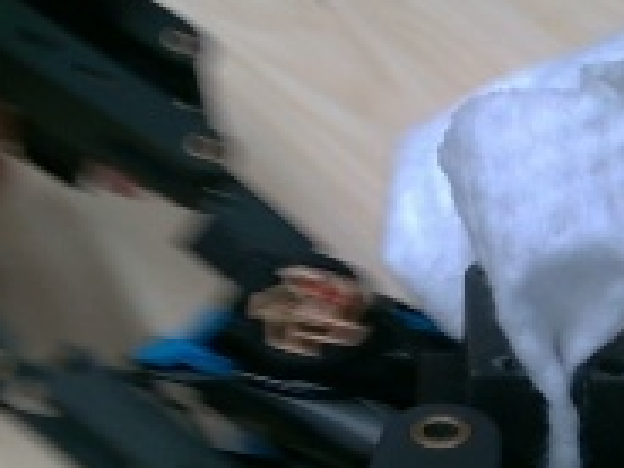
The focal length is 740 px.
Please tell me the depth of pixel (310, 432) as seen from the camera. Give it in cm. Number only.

11.9

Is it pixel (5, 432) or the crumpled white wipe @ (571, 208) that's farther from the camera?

pixel (5, 432)

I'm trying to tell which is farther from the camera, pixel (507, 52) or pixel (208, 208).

pixel (507, 52)

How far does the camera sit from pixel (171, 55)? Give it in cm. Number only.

15.1

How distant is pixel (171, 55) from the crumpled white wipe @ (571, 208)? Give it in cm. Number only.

9.3

